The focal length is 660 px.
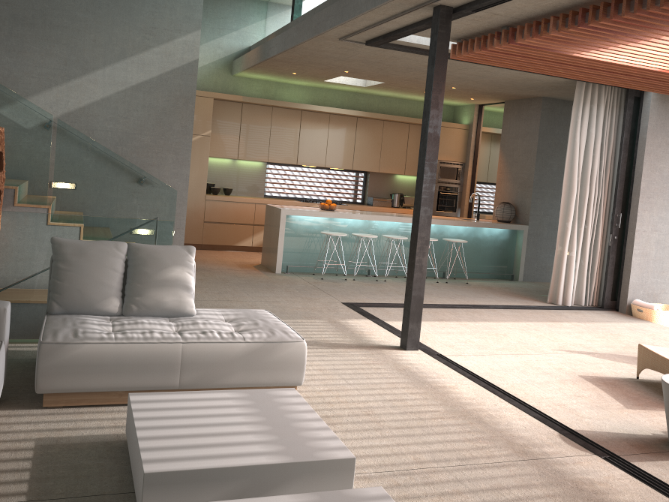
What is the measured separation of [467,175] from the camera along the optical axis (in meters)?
12.3

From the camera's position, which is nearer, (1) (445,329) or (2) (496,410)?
(2) (496,410)

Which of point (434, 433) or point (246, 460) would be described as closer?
point (246, 460)

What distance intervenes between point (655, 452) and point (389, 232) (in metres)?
6.13

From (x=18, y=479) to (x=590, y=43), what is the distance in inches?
207

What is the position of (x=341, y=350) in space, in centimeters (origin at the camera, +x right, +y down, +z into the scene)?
(6, 83, 559)

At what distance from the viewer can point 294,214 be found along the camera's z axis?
30.1ft

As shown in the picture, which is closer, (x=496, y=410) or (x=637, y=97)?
(x=496, y=410)

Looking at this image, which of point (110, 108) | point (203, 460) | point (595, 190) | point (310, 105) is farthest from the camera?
point (310, 105)

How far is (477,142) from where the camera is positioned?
1224 cm

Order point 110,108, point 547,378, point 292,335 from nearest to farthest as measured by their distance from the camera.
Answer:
point 292,335 → point 547,378 → point 110,108

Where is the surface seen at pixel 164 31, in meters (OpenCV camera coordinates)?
(-2.15, -2.77, 8.20)

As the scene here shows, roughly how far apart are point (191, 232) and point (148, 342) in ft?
23.0

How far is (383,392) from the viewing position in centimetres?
463

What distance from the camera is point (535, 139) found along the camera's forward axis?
1051 cm

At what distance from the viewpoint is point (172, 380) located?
156 inches

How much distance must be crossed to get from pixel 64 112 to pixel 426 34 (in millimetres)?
4441

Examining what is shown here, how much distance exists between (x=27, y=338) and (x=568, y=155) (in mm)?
6760

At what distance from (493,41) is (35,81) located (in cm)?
533

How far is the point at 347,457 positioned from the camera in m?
2.95

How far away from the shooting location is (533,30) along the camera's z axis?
5.53 meters

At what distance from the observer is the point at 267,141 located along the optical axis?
1119cm

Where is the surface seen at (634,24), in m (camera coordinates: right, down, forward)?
(2.20, -1.66, 4.80)
